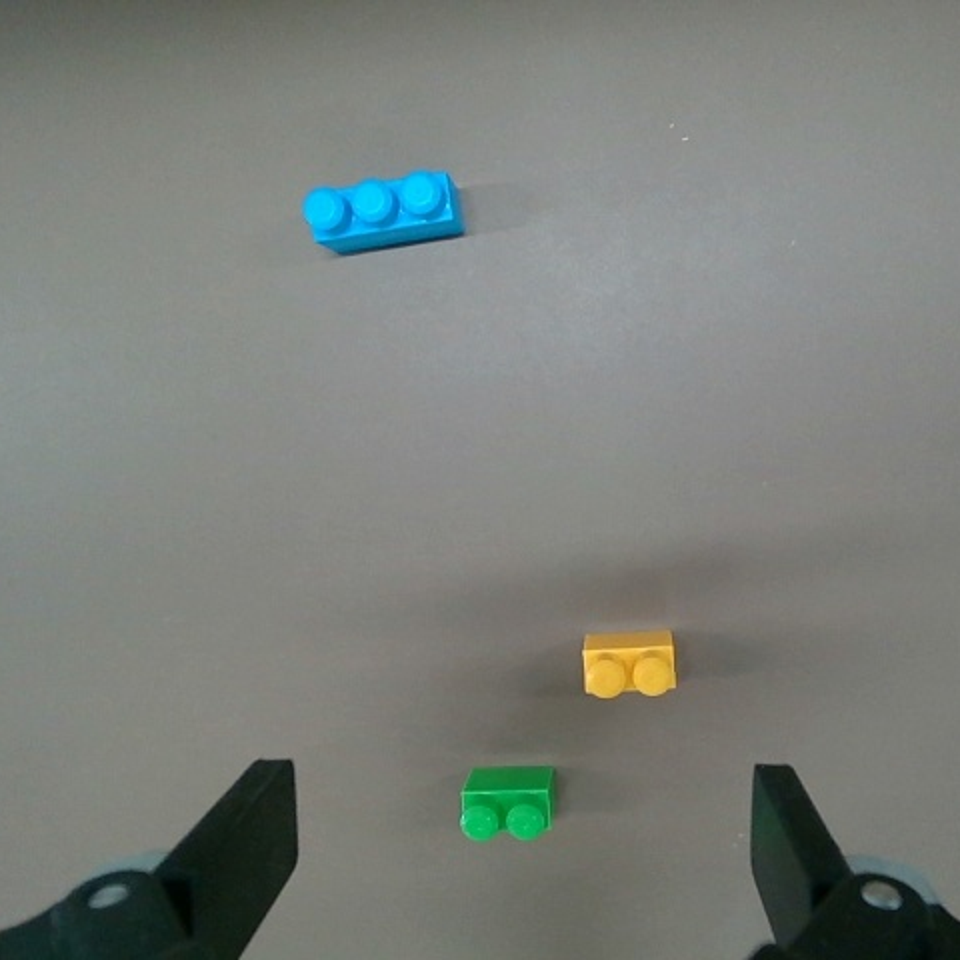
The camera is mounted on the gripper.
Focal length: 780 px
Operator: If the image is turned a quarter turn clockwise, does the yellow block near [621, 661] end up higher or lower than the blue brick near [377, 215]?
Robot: Lower
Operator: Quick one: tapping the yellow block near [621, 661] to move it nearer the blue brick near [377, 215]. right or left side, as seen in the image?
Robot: Right
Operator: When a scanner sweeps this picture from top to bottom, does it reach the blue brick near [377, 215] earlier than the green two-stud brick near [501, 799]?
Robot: Yes
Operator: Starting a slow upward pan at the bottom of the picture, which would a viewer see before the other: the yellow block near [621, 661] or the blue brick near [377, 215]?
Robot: The yellow block
